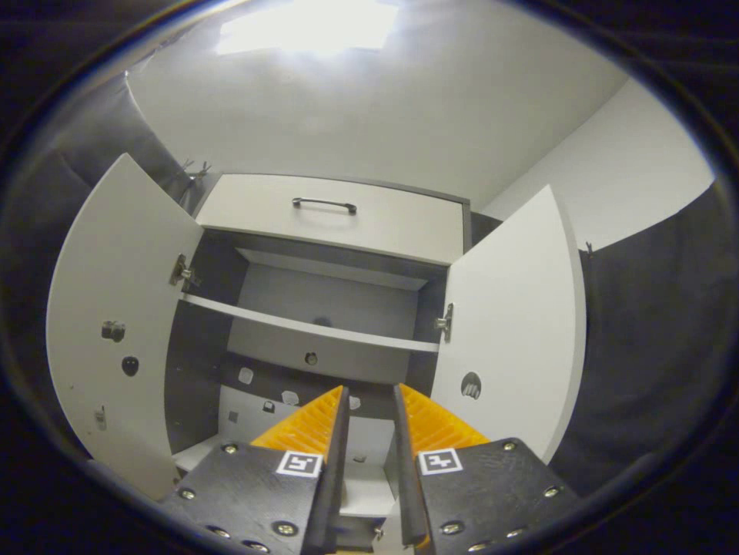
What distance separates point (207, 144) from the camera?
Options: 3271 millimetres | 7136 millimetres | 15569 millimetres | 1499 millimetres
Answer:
1499 millimetres
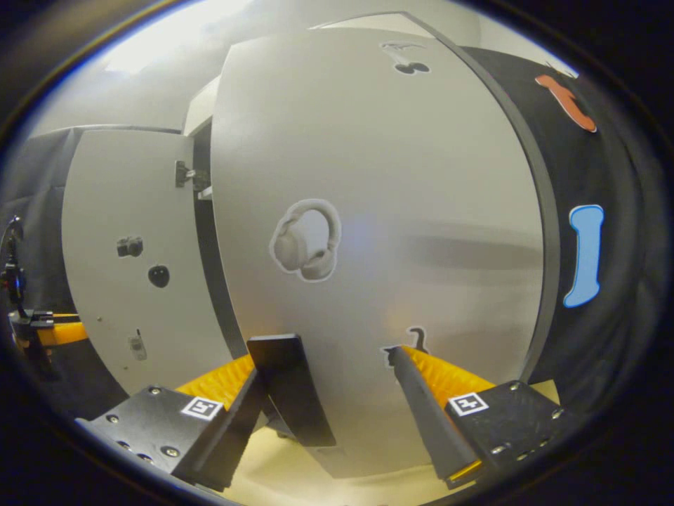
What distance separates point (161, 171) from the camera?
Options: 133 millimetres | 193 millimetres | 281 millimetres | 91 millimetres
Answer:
281 millimetres
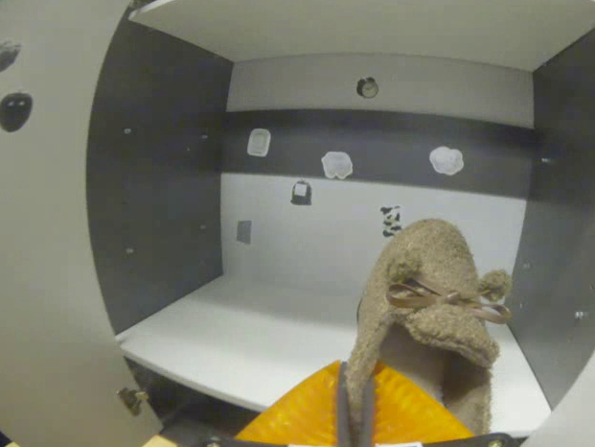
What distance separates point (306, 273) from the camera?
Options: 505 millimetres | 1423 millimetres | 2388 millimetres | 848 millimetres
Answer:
505 millimetres
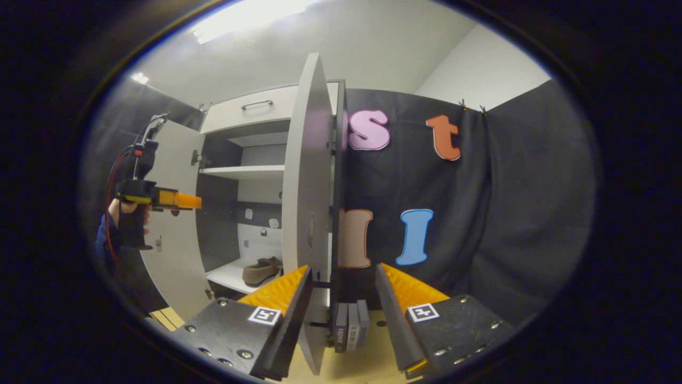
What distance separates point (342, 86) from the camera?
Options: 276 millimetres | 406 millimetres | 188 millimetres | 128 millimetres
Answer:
406 millimetres
